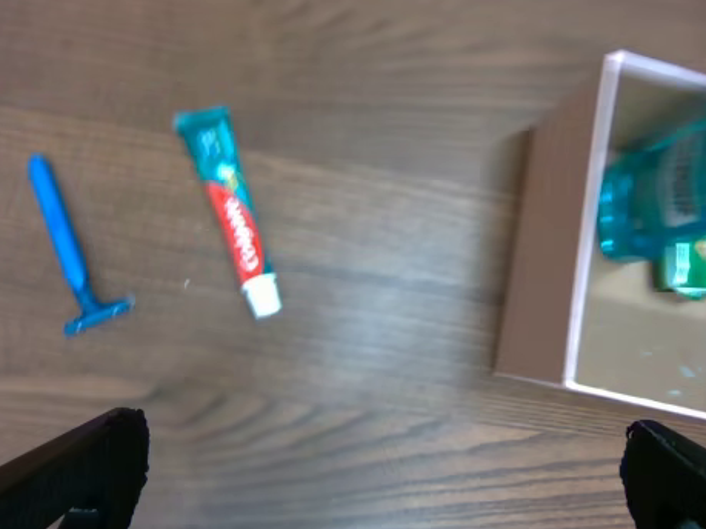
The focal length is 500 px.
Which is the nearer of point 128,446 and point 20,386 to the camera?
point 128,446

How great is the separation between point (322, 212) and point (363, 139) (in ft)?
0.201

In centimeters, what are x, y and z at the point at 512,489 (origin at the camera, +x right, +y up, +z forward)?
(10.6, -14.9, 32.5)

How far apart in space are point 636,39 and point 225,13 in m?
0.319

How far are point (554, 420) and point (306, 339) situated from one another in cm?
17.7

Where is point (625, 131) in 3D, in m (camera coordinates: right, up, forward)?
(0.189, 0.092, 0.334)

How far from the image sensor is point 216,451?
1.028ft

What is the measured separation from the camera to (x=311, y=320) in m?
0.330

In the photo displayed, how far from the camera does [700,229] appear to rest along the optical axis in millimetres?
264

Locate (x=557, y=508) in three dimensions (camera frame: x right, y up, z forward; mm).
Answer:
(137, -163, 325)

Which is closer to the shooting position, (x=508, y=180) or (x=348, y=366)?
(x=348, y=366)

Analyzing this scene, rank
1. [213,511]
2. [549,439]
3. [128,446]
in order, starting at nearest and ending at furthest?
[128,446] → [213,511] → [549,439]

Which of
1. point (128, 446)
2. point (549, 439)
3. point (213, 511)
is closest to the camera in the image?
point (128, 446)

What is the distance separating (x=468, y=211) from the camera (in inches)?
13.79

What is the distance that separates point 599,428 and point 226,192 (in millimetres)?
296

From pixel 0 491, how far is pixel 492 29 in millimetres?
402

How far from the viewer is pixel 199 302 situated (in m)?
0.326

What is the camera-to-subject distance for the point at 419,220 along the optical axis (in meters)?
0.346

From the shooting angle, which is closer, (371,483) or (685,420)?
(371,483)

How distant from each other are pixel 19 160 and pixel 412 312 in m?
0.273

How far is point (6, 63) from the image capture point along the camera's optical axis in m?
0.338

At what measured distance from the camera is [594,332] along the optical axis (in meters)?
0.342

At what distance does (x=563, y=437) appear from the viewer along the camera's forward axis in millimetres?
333
